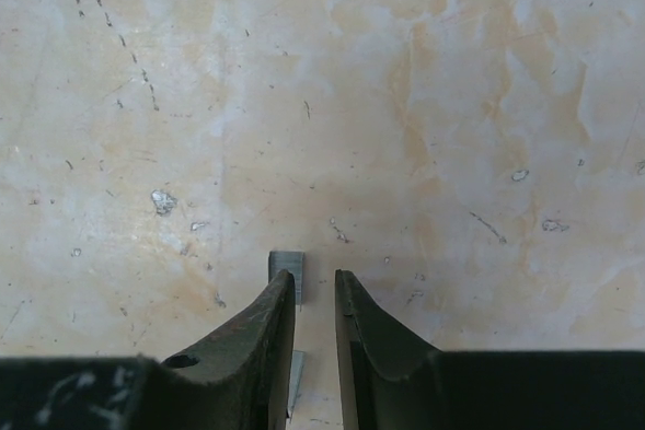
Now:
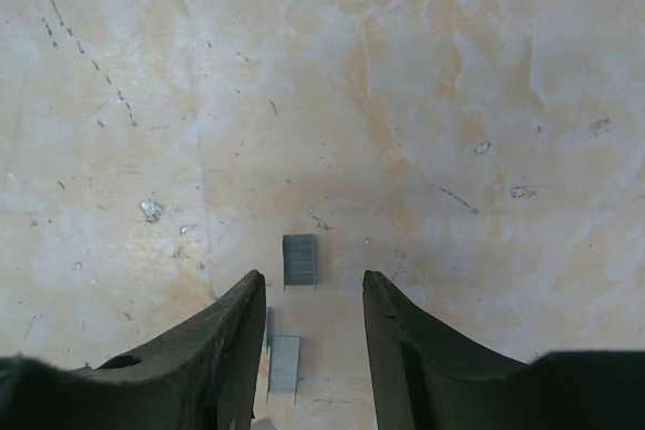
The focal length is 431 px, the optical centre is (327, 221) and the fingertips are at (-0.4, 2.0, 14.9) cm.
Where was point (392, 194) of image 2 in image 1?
[420, 213]
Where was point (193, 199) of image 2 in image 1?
[209, 195]
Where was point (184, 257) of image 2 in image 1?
[191, 255]
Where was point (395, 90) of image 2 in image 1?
[437, 104]
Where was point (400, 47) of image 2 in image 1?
[448, 60]
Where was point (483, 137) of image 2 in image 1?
[522, 164]
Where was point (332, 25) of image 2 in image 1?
[380, 28]
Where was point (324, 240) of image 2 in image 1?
[342, 253]
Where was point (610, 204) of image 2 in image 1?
[643, 248]
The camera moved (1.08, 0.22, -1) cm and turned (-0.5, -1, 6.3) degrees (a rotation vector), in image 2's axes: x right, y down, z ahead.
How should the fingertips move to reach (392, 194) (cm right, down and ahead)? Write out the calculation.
In image 1: (420, 213)
Lens distortion: small
Without the rotation = (420, 213) rotated by (0.5, 1, -6.3) degrees = (426, 199)
Disparity in x = 426 - 392 = 34 px
Pixels from centre = 426 - 327 = 99 px
Depth = (focal length · move right - pixels from centre · move ahead) / disparity = (431 · 1.08 - 99 · (-1)) / 34 = (465.48 - (-99)) / 34 = 564.48 / 34 = 16.6 cm
Right of the camera = (x - centre x) · depth / focal length = (392 - 327) · 16.6 / 431 = 2.5 cm
Down from the camera = (y - centre y) · depth / focal length = (194 - 221) · 16.6 / 431 = -1.0 cm
Offset = (right, down, depth) - fingertips = (2.5, -1.0, 16.6) - (-0.4, 2.0, 14.9) = (2.9, -3.0, 1.7) cm
Is that point where the fingertips would close? no
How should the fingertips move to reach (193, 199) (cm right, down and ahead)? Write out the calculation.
In image 1: (209, 195)
Lens distortion: small
Without the rotation = (209, 195) rotated by (0.5, 1, -6.3) degrees = (215, 204)
Disparity in x = 215 - 193 = 22 px
Pixels from centre = 215 - 327 = -112 px
Depth = (focal length · move right - pixels from centre · move ahead) / disparity = (431 · 1.08 - (-112) · (-1)) / 22 = (465.48 - 112) / 22 = 353.48 / 22 = 16.1 cm
Right of the camera = (x - centre x) · depth / focal length = (193 - 327) · 16.1 / 431 = -5.0 cm
Down from the camera = (y - centre y) · depth / focal length = (199 - 221) · 16.1 / 431 = -0.8 cm
Offset = (right, down, depth) - fingertips = (-5.0, -0.8, 16.1) - (-0.4, 2.0, 14.9) = (-4.6, -2.8, 1.2) cm
Is that point where the fingertips would close? no
